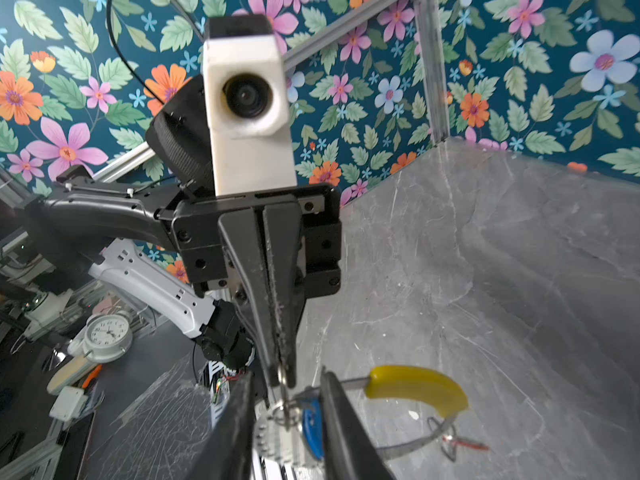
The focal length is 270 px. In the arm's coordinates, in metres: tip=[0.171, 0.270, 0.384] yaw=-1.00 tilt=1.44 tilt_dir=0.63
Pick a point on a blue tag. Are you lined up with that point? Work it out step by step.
Blue tag: at (312, 428)
Spot straight below the gripper: below the image
Offset right in the image ≈ 0.012 m
Offset up in the image ≈ -0.016 m, ignoring height (the point only appears above the landing spot because of the viewpoint)
Image right, in the arm's axes = (cos(yaw), sin(yaw)) = (cos(-1.00), sin(-1.00)) = (0.540, -0.841)
Image up, in the arm's axes = (-sin(yaw), cos(yaw)) = (0.841, 0.540)
Move = offset right × image right + offset up × image up = 0.012 × (0.540, -0.841) + (-0.016) × (0.841, 0.540) = (-0.007, -0.019) m
Goal = tip + move = (0.171, 0.270) + (-0.007, -0.019) = (0.164, 0.251) m
Distance to move = √((-0.007)² + (-0.019)²) = 0.02025 m
Lined up (within 0.02 m)? 0.02025 ≥ 0.02, so no
